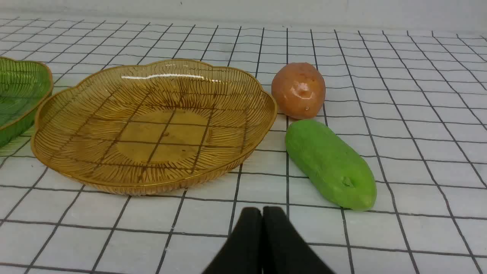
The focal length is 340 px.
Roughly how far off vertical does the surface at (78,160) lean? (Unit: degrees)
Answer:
69
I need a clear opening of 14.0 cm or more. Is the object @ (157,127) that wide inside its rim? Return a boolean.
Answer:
True
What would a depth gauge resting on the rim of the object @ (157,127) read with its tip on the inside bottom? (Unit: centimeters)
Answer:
3.8
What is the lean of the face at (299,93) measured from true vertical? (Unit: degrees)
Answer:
34
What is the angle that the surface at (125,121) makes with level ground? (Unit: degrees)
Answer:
2
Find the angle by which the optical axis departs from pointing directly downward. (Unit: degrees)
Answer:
55
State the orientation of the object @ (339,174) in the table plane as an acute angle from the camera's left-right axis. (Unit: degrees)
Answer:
67
